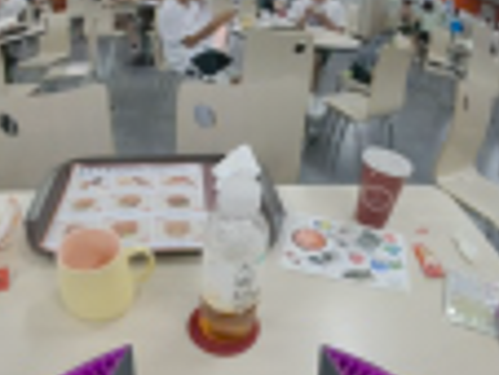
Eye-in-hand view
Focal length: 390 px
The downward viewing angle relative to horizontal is 32 deg.
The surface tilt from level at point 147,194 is 1 deg.
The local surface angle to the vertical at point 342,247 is 89 deg.
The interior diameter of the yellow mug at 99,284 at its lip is 79 mm.
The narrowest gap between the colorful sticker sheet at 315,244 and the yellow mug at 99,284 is 207 mm.
